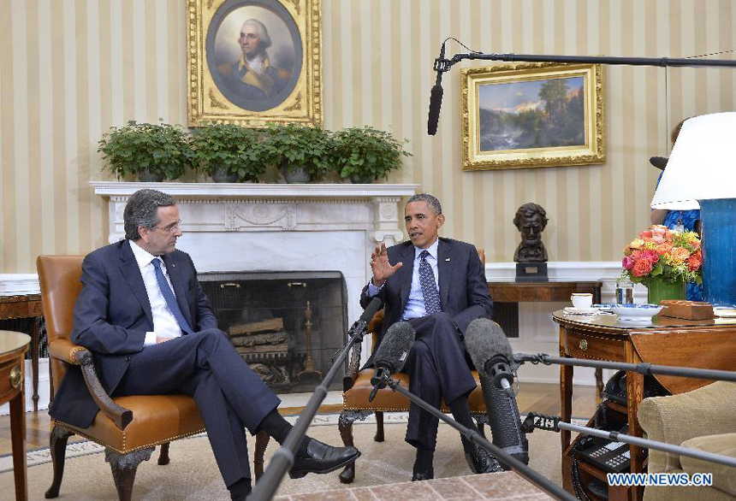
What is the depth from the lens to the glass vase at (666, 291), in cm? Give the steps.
Opposite edges: (647, 292), (686, 289)
Actual span across the line of sight ≈ 17.1 cm
Span in pixels = √((686 - 647)² + (292 - 289)²) = 39 px
Focal length ≈ 660 px
Depth = focal length × actual span / span in pixels = 660 × 17.1 / 39 = 289.4 cm
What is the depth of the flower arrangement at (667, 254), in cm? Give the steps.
Opposite edges: (622, 257), (702, 256)
Actual span across the line of sight ≈ 34.1 cm
Span in pixels = √((702 - 622)² + (257 - 256)²) = 80 px
Depth = focal length × actual span / span in pixels = 660 × 34.1 / 80 = 281.3 cm
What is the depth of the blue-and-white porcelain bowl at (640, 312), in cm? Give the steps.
Opposite edges: (611, 308), (662, 308)
Actual span across the line of sight ≈ 20.6 cm
Span in pixels = 662 - 611 = 51 px
Depth = focal length × actual span / span in pixels = 660 × 20.6 / 51 = 266.6 cm
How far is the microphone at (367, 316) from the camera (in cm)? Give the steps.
Opposite edges: (379, 298), (352, 336)
Actual span across the line of sight ≈ 9.7 cm
Span in pixels = √((379 - 352)² + (336 - 298)²) = 47 px
Depth = focal length × actual span / span in pixels = 660 × 9.7 / 47 = 136.2 cm
